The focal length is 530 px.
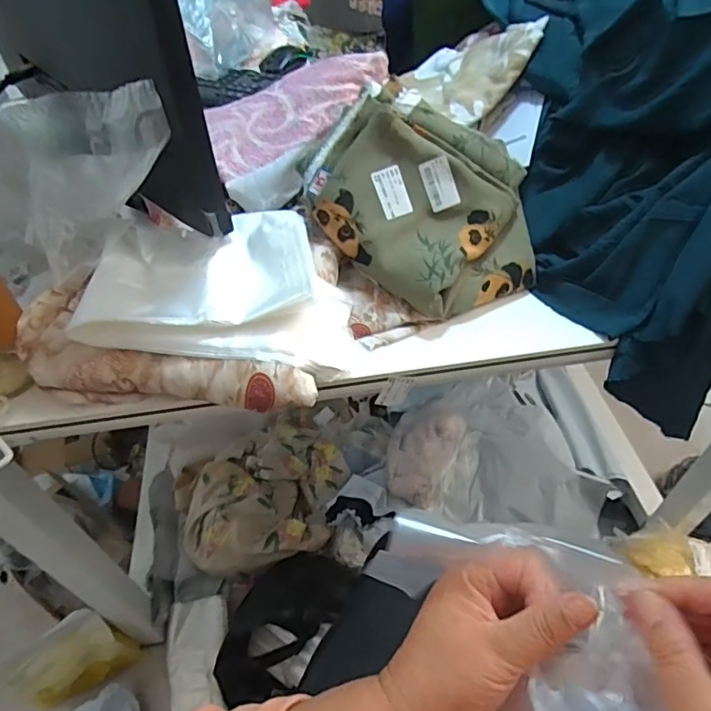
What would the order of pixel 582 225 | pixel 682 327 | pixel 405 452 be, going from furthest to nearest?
1. pixel 405 452
2. pixel 582 225
3. pixel 682 327

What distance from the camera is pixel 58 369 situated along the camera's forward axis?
1.514 ft

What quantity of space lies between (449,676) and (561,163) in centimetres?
52.5

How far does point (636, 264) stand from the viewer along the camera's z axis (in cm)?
53.4

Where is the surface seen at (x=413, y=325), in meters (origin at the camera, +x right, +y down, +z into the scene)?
(0.059, -0.030, 0.538)

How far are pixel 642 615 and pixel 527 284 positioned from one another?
0.367 m

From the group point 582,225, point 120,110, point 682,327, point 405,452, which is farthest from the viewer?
point 405,452

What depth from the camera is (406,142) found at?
0.529 m

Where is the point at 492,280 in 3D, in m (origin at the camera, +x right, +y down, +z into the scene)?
(0.141, -0.077, 0.542)

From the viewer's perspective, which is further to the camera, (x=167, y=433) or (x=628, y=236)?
(x=167, y=433)

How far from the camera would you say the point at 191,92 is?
410 millimetres

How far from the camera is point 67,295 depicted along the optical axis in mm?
504

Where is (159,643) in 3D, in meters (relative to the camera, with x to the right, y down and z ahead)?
(-0.374, 0.548, 1.004)

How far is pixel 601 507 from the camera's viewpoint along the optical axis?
108.3 centimetres

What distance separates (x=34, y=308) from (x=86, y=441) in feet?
2.878

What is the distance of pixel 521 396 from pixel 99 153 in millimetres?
1009

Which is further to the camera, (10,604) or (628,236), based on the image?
(10,604)

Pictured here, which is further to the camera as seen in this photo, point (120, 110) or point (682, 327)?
point (682, 327)

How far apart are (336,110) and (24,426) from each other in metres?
0.451

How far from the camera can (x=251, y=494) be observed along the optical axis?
105.3 centimetres

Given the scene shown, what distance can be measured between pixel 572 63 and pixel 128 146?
47.6cm

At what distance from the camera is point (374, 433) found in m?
1.228

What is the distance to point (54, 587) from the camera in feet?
3.185
